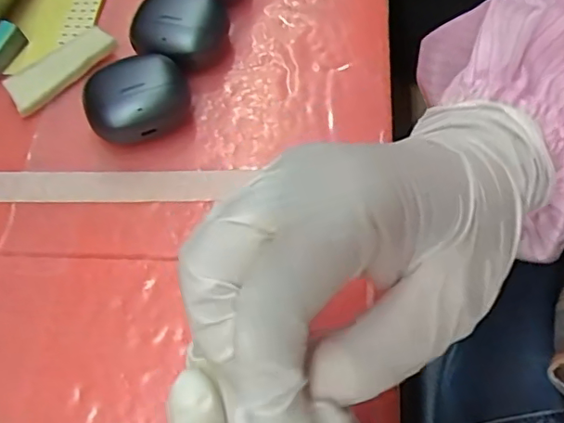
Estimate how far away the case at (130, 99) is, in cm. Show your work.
Opposite edges: (82, 99), (190, 99)
Physical span ≈ 6.0 cm
Apparent span = 190 - 82 = 108 px
Focal length ≈ 560 px
Depth = focal length × physical span / apparent span = 560 × 6.0 / 108 = 31.1 cm
